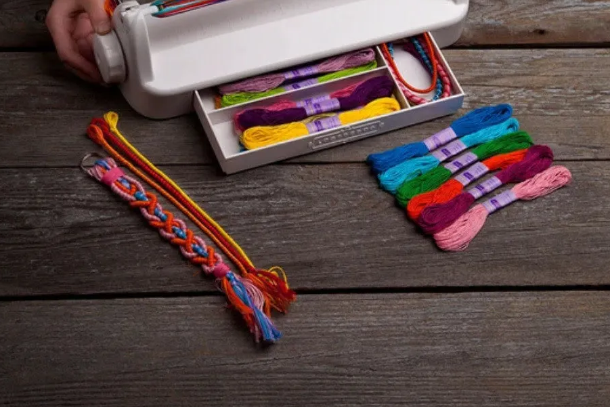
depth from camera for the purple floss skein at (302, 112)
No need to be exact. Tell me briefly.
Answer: About 1.3 m from the camera.
